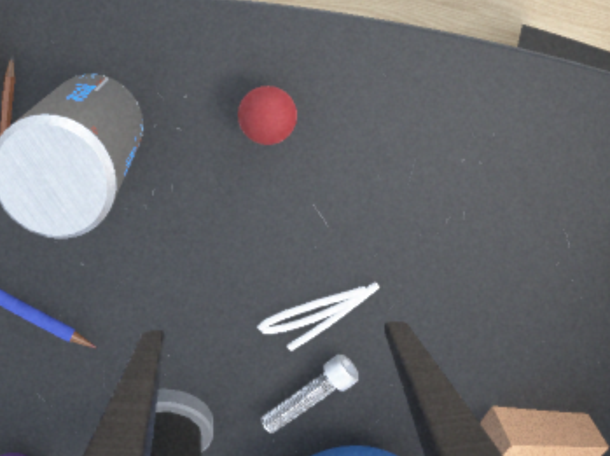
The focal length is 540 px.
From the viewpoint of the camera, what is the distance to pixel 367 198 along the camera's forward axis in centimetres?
42.0

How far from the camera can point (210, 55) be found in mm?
353

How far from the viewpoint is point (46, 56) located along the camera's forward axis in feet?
1.099

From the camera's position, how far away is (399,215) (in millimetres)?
431

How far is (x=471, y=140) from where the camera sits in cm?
40.8

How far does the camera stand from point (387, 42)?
364mm

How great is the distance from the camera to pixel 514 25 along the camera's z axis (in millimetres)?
1064

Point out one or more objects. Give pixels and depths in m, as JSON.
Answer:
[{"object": "ball", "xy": [268, 116], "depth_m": 0.339}, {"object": "can", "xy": [67, 156], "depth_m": 0.262}, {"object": "marker", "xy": [16, 306], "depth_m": 0.414}, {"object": "pencil", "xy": [7, 96], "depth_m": 0.336}, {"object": "bolt", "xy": [313, 392], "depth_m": 0.481}]
